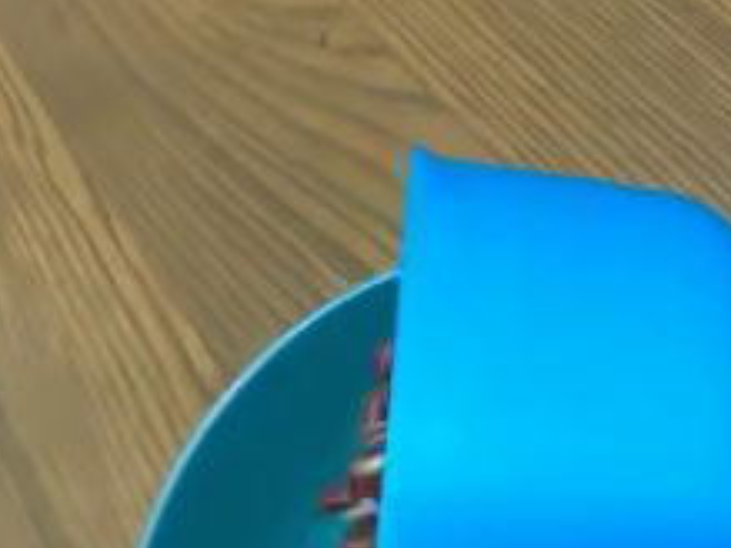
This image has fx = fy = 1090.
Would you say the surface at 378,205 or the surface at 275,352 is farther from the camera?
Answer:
The surface at 378,205
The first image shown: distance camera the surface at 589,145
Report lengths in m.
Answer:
~0.365 metres
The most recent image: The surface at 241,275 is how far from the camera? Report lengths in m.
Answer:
~0.388 metres
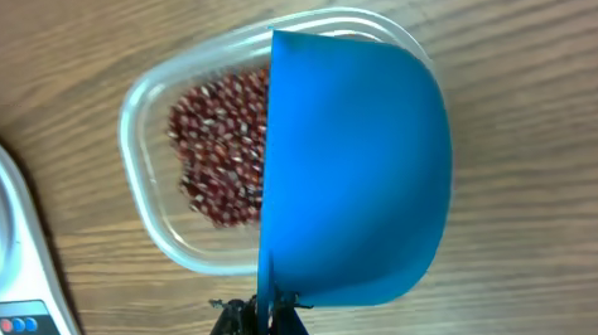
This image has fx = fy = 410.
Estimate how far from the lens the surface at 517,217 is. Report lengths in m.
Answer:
~0.250 metres
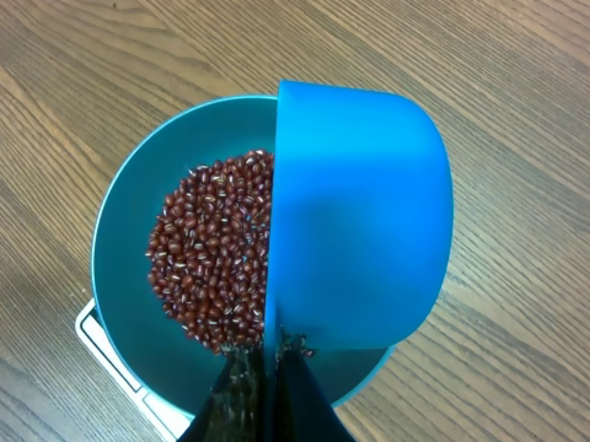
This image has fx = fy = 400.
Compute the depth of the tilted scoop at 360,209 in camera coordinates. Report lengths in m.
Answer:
~0.104 metres
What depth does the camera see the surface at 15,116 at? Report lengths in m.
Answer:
~0.335 metres
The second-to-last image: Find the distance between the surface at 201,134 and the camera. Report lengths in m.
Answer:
~0.239 metres
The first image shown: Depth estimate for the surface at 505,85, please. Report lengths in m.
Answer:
~0.388 metres
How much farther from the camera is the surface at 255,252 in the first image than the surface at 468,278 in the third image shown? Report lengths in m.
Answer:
0.105 metres
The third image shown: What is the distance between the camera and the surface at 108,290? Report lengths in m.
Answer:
~0.211 metres
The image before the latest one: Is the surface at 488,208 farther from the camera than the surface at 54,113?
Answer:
No
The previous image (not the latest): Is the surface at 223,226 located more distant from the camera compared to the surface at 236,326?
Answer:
Yes
